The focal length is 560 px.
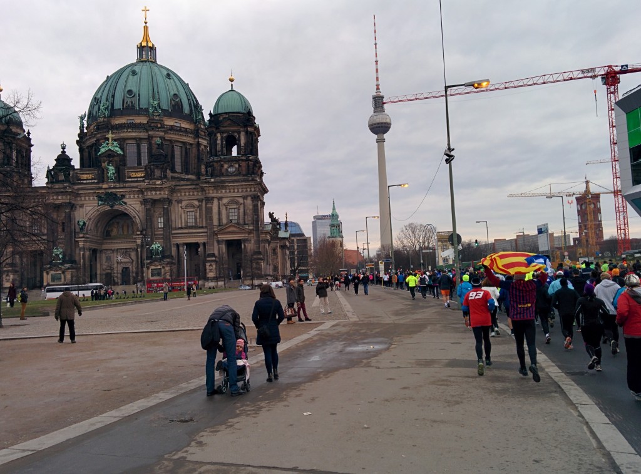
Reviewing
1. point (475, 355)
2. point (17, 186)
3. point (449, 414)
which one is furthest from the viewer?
point (17, 186)

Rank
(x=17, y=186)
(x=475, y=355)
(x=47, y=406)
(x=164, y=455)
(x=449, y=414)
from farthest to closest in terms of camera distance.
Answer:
(x=17, y=186), (x=475, y=355), (x=47, y=406), (x=449, y=414), (x=164, y=455)

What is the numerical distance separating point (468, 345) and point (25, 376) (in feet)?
31.1

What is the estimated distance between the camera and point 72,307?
1686cm

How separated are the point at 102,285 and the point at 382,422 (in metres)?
76.6

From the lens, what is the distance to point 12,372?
11.7 metres

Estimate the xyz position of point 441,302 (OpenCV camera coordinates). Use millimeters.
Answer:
(6620, 3558, 30656)

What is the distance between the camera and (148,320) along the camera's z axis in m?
24.8

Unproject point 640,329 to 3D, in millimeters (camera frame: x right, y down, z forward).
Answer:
(4255, 1231, 7453)

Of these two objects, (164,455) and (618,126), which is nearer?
(164,455)

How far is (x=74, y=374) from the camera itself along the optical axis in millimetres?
11117

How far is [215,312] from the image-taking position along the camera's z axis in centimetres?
860

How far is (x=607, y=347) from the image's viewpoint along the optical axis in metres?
12.6

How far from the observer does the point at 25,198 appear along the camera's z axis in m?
23.5

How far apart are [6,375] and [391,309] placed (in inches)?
686

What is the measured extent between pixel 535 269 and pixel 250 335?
855cm

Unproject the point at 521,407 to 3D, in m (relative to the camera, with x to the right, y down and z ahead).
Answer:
(2.52, 2.14, 7.05)

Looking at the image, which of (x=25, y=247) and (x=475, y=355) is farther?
(x=25, y=247)

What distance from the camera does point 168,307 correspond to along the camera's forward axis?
1444 inches

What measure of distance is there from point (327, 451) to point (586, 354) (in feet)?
26.6

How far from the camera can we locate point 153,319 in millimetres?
25906

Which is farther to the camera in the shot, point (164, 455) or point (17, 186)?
point (17, 186)

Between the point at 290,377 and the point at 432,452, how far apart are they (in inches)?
186
